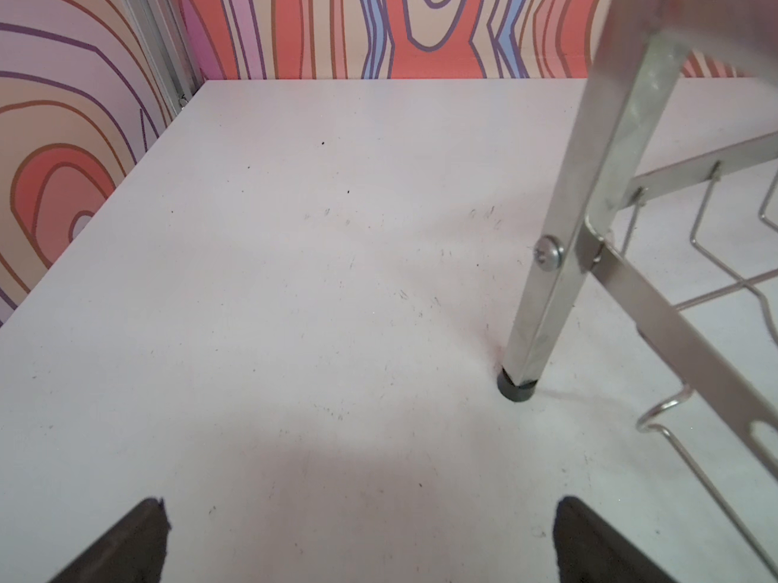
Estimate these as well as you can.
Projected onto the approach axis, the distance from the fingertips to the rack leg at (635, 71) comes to 2.8 cm.
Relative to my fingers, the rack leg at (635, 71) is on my right.
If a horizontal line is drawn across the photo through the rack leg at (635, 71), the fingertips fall below it.
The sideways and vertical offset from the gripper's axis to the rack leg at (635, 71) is 5.6 cm right and 9.0 cm up.
